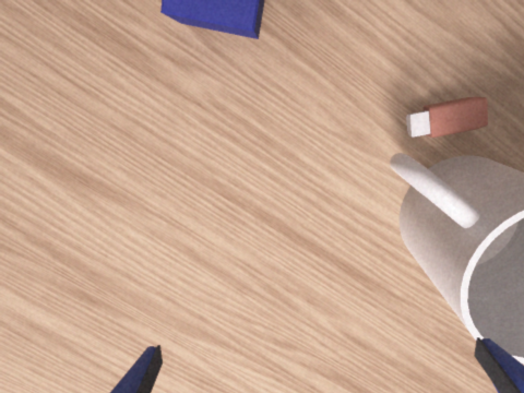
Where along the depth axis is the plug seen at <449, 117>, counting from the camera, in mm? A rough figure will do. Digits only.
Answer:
235
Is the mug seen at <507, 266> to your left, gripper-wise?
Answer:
No
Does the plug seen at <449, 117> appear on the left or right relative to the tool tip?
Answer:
right
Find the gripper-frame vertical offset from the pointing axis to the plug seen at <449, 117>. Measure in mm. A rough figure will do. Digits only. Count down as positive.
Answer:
-59
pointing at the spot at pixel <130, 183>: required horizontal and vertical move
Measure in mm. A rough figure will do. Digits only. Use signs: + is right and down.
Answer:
(-107, -17)
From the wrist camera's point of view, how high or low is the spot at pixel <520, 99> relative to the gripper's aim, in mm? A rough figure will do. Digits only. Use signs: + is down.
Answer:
-68
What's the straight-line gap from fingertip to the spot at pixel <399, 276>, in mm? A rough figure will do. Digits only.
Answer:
166
